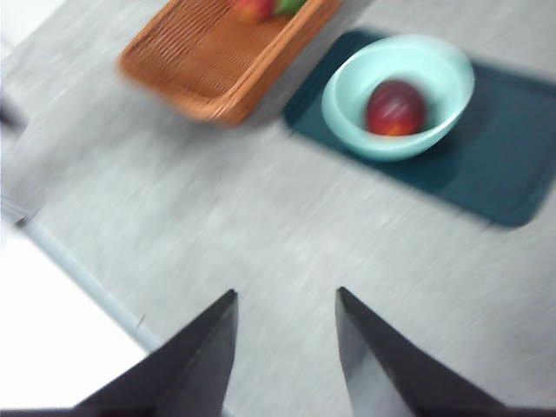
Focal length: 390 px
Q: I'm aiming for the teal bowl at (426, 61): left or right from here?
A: right
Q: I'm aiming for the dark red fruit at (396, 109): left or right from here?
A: right
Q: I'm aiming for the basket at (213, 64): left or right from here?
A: left
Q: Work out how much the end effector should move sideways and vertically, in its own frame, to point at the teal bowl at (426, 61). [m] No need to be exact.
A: right: 0.13m; up: 0.07m
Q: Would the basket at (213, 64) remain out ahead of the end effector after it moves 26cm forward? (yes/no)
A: yes
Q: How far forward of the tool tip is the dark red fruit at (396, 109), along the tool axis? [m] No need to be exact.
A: 0.25m
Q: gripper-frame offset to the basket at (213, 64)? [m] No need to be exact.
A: left: 0.09m; up: 0.06m; forward: 0.44m
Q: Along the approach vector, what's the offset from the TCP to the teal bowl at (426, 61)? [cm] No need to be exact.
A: 29cm
